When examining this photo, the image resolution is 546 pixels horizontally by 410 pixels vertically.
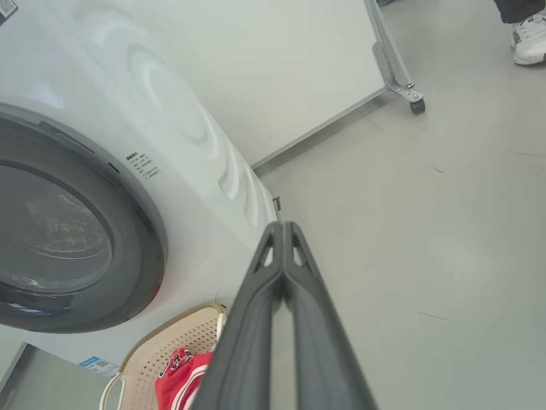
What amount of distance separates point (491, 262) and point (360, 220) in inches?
11.67

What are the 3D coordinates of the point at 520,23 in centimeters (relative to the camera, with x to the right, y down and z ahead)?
(77.1, -56.4, 82.8)

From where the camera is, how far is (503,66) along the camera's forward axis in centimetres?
85.2

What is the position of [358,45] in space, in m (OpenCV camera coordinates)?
(0.294, -0.549, 0.954)

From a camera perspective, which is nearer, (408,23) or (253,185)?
(253,185)

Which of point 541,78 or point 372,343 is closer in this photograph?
point 372,343

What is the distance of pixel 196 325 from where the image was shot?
631 mm

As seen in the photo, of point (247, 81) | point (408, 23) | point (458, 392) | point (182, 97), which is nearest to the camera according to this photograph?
point (458, 392)

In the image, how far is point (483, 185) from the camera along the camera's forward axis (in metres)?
0.61

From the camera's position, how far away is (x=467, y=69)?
0.94m

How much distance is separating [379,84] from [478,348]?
0.93m

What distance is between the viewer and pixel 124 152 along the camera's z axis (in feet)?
1.36

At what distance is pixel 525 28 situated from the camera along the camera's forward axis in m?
0.82

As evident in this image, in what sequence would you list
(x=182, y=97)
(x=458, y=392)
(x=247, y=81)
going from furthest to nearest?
(x=247, y=81) → (x=182, y=97) → (x=458, y=392)

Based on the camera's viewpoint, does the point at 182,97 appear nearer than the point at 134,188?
No

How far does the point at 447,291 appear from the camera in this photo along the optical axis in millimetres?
498

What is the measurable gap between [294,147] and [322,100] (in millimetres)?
252

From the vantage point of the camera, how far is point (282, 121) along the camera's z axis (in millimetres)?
1075

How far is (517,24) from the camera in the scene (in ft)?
2.75

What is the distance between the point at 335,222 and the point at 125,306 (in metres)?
0.54

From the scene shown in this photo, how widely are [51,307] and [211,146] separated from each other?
455 mm

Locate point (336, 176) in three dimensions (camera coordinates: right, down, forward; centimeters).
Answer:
(20.8, -9.3, 93.0)

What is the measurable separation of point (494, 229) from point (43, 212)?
2.708 feet
